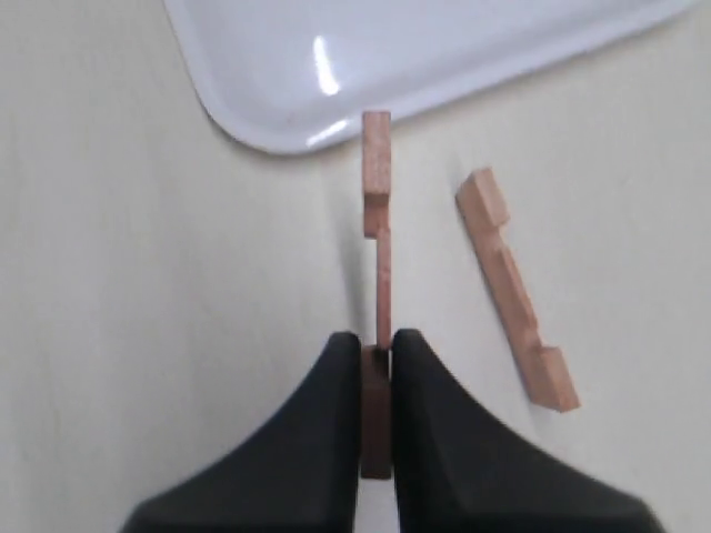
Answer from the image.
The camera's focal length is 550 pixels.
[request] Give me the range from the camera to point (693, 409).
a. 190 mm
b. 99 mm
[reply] a.
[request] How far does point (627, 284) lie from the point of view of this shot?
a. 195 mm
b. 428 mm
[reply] a.
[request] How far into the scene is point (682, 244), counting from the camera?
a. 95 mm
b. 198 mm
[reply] b.
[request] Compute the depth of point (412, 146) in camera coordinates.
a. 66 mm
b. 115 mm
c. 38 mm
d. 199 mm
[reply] d.
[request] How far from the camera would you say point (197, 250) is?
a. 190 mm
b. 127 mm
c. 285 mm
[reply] a.
